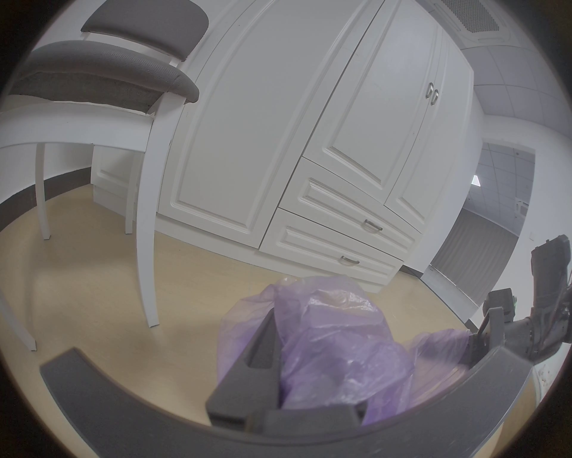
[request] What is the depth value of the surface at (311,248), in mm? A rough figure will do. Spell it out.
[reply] Six hundred eight millimetres.
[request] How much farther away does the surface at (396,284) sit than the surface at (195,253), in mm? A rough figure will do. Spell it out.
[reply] Six hundred thirty-eight millimetres.
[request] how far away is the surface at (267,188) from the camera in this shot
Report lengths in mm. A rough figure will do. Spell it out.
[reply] Four hundred eighty-six millimetres.
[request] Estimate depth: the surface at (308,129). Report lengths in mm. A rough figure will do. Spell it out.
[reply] Four hundred twenty-two millimetres.
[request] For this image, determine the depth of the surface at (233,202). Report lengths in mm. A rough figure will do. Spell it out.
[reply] Four hundred eighty-nine millimetres.
